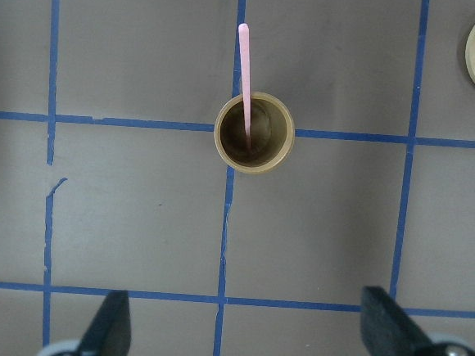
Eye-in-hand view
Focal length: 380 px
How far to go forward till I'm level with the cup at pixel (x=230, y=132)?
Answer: Roughly 13.6 inches ahead of the tips.
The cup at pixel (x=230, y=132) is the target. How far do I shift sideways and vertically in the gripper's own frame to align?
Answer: Move the gripper 0.3 inches right and 2.2 inches up.
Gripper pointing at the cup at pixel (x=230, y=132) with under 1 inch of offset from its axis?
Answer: Nope
